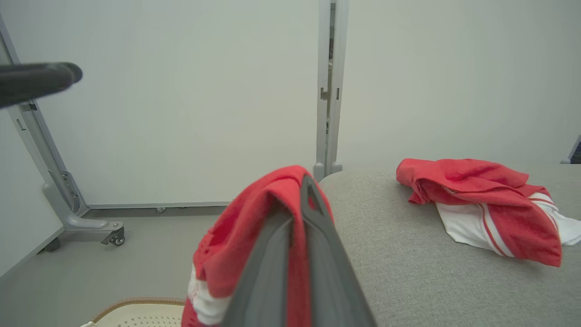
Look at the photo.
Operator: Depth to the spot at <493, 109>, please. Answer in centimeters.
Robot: 73.4 centimeters
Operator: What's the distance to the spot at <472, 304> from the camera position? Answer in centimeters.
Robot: 22.4 centimeters
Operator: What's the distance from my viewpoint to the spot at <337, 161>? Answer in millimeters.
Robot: 823 millimeters
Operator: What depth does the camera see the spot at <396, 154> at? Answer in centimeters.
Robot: 80.9 centimeters
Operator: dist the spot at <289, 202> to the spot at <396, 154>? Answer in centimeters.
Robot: 82.7 centimeters
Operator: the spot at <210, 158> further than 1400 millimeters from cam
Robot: no
